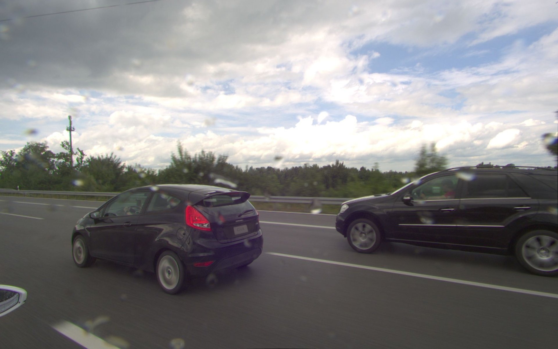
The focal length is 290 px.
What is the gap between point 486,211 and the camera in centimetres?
494

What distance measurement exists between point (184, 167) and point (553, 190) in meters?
24.8

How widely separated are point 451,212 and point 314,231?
13.9ft

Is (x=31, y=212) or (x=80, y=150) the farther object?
(x=80, y=150)

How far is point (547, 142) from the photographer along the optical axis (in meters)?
16.1

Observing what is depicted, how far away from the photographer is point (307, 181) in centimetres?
2061

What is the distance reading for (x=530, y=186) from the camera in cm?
491

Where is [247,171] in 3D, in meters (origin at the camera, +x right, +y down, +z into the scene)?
(-3.09, -0.78, 27.76)

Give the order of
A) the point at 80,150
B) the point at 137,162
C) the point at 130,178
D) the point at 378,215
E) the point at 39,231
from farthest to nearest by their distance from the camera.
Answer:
the point at 80,150 → the point at 137,162 → the point at 130,178 → the point at 39,231 → the point at 378,215

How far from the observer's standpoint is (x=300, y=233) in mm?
8631

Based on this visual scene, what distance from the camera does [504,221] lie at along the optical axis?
484 centimetres

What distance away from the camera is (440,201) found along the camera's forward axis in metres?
5.36

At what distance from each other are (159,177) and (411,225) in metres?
29.5

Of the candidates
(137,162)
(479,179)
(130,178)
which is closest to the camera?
(479,179)

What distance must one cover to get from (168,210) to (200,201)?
94cm

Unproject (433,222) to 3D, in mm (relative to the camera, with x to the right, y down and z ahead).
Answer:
(2936, 782, 5422)

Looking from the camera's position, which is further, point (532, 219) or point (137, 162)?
point (137, 162)

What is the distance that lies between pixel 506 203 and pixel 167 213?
558 cm

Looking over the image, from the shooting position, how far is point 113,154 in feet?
131

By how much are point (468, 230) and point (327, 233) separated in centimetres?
396

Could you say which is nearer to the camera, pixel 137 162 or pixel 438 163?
pixel 438 163

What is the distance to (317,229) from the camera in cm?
937

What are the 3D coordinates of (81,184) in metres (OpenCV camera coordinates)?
(-22.84, 0.48, 32.96)
